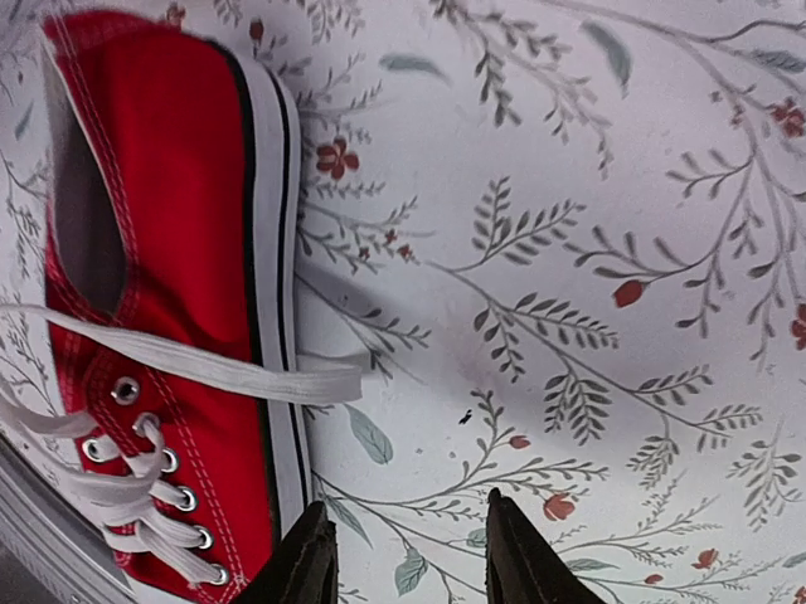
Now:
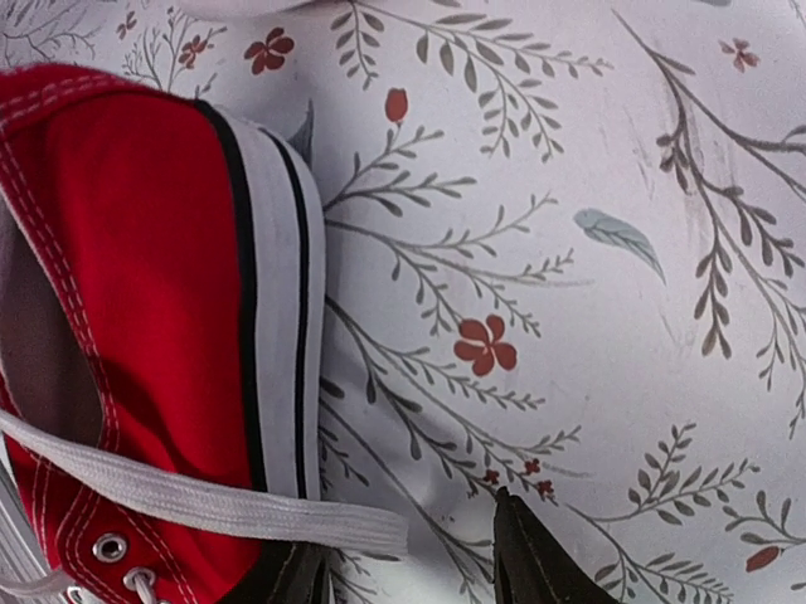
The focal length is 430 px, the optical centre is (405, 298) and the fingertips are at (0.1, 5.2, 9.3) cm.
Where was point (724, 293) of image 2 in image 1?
[501, 83]
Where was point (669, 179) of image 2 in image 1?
[441, 21]
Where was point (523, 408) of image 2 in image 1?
[371, 194]
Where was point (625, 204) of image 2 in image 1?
[412, 44]
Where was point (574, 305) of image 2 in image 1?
[391, 115]
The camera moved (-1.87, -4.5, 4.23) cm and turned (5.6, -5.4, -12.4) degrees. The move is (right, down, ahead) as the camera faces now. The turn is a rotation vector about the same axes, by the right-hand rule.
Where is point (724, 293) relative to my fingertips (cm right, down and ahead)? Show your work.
In image 1: (501, 83)
Lens distortion: too large to triangulate
Estimated depth ≈ 7.9 cm
Right of the camera ≈ 7.3 cm
Down from the camera ≈ -0.1 cm
From the fingertips = (right, down, depth) − fingertips = (7.3, -0.1, 7.9) − (0.1, 5.2, 9.3) = (7.2, -5.3, -1.4) cm
If I closed now, would that point be between the fingertips? no
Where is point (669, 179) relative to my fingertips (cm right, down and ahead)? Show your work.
In image 1: (441, 21)
Lens distortion: too large to triangulate
Estimated depth ≈ 8.2 cm
Right of the camera ≈ 6.0 cm
Down from the camera ≈ -2.7 cm
From the fingertips = (right, down, depth) − fingertips = (6.0, -2.7, 8.2) − (0.1, 5.2, 9.3) = (5.9, -7.9, -1.1) cm
If I closed now, would that point be between the fingertips? no
